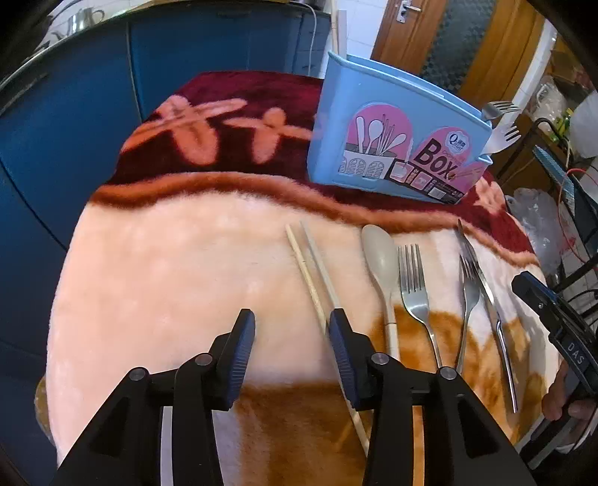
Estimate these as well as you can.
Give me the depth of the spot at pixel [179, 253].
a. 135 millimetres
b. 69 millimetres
a. 135 millimetres
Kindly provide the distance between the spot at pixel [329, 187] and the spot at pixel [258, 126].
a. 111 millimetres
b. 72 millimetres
a. 111 millimetres
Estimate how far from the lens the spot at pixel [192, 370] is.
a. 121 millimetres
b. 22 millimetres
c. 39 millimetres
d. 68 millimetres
d. 68 millimetres
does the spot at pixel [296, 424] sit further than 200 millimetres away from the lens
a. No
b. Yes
a. No
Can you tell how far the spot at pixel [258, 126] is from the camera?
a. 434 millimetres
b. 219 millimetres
b. 219 millimetres
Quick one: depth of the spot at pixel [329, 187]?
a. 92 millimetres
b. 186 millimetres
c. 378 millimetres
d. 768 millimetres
b. 186 millimetres
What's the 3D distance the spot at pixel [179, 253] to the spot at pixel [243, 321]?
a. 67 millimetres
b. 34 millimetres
a. 67 millimetres
